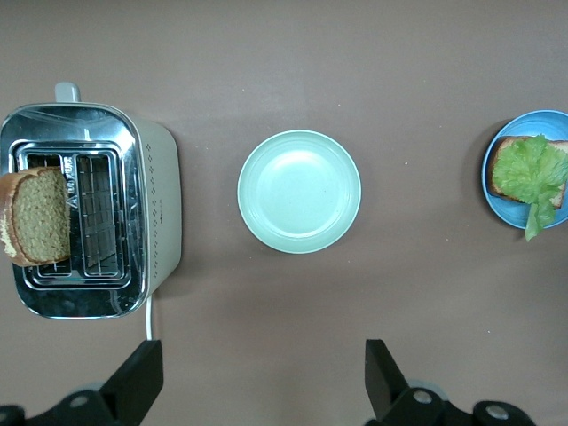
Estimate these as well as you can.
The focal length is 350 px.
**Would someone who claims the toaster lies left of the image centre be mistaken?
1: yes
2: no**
2

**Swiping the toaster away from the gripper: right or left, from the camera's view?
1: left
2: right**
1

